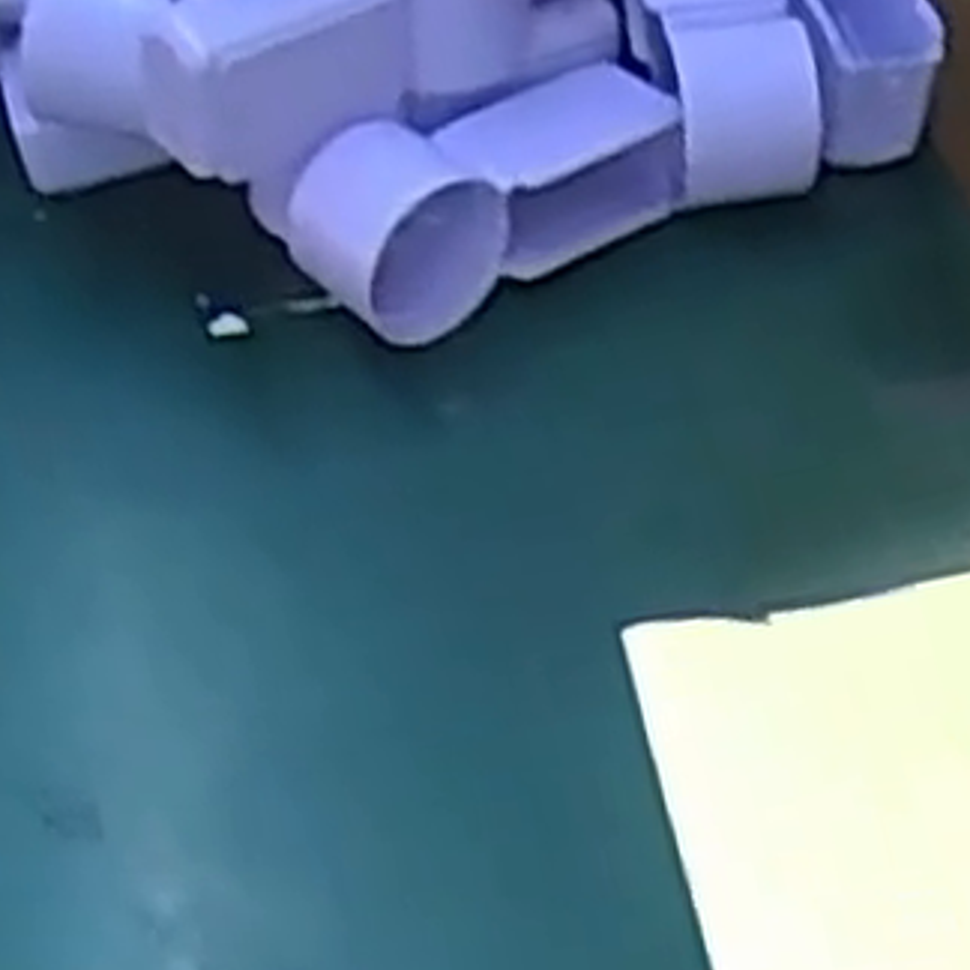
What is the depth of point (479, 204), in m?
0.457
